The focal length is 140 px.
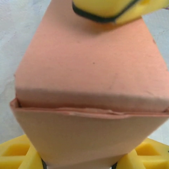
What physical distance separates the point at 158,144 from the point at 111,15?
64 mm

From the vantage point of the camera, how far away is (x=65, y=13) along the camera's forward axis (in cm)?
5.8

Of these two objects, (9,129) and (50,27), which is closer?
(50,27)

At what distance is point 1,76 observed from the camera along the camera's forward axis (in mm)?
165

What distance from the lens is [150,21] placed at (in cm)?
32.9

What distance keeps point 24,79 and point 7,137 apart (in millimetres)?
109

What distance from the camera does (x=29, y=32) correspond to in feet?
0.78

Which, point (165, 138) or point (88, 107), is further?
point (165, 138)

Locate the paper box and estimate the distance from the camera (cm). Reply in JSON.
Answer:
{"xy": [91, 70], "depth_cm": 4.0}

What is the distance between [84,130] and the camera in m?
0.04

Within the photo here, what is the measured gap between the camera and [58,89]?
1.39 inches

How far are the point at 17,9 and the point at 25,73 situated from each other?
0.33 m

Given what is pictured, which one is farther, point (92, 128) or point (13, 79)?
point (13, 79)

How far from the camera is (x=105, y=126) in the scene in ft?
0.14

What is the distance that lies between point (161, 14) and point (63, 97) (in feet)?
1.42

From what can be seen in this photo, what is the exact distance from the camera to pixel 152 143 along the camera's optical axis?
70 mm

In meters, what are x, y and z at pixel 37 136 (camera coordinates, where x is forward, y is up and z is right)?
(0.047, -0.018, -0.016)

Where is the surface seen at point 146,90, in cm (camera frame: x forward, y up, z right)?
(3.9, -0.2, 1.7)
